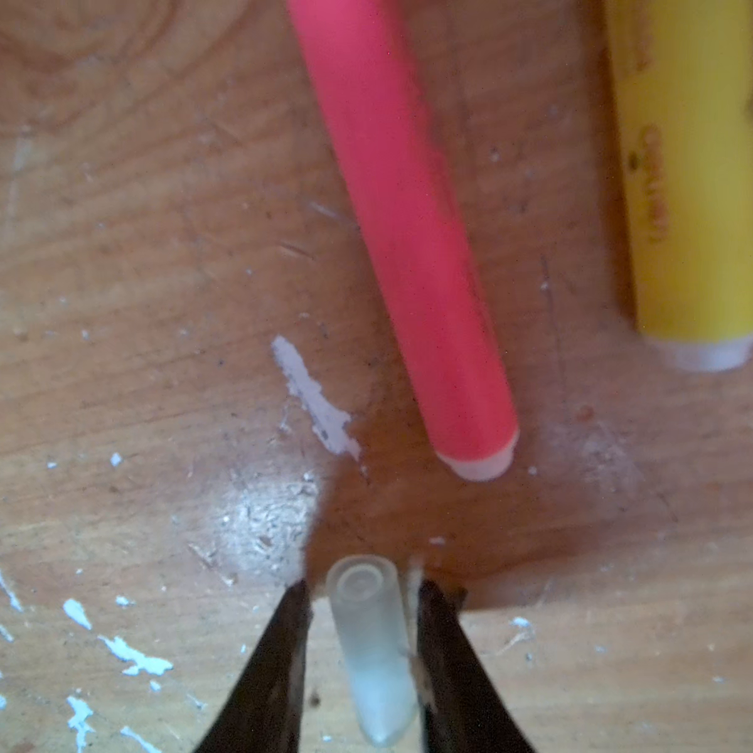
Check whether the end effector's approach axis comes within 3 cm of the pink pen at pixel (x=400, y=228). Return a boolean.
False
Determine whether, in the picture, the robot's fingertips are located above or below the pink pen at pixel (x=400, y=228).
Below
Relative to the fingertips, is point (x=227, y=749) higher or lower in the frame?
Lower
